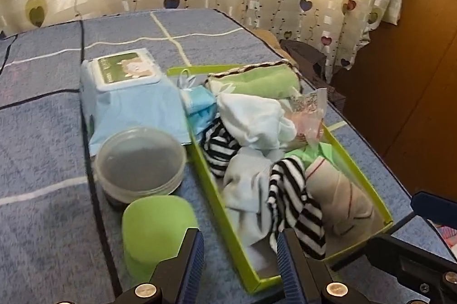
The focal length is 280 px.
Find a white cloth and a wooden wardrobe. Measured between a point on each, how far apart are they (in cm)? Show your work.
White cloth: pixel (258, 125), depth ≈ 24.1 cm
Wooden wardrobe: pixel (448, 91), depth ≈ 72.3 cm
Difference across the image ≈ 72.6 cm
Depth difference = 72.3 − 24.1 = 48.2 cm
Straight-line distance = √(difference across the image² + depth difference²) = √(72.6² + 48.2²) = 87.1 cm
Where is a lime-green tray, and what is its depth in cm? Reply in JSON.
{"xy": [253, 282], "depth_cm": 18.7}
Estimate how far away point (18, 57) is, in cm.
36.8
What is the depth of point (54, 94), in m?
0.31
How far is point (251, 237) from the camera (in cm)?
21.0
